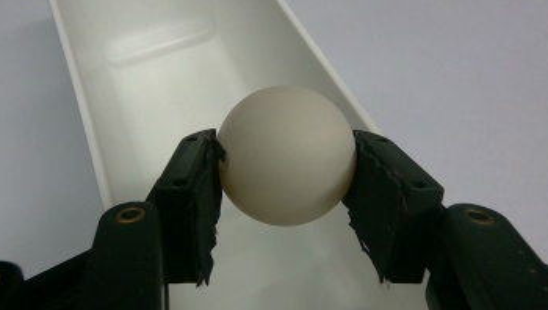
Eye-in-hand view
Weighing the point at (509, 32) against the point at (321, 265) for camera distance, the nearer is the point at (321, 265).
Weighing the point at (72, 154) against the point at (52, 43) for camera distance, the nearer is the point at (72, 154).
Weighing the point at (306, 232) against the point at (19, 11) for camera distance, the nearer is the point at (306, 232).
